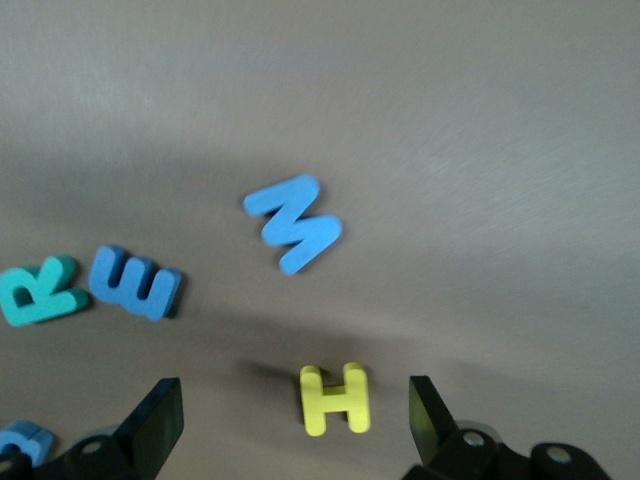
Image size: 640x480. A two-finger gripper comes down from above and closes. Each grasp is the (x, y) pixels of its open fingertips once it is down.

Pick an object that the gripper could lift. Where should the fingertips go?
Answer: [[280, 400], [389, 390]]

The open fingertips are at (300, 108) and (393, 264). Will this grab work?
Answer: No

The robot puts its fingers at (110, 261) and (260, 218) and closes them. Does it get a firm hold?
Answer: No

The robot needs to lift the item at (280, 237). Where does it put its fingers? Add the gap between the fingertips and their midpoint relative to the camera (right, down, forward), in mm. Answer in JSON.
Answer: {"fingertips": [[244, 249], [350, 190]], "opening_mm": 54, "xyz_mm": [-11, -9, 171]}

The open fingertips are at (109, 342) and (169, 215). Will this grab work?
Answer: Yes

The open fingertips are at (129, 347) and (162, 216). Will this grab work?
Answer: Yes

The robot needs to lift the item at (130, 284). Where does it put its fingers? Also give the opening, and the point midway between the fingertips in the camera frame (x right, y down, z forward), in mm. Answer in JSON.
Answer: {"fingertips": [[123, 325], [152, 233]], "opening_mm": 46, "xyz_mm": [-84, 18, 176]}

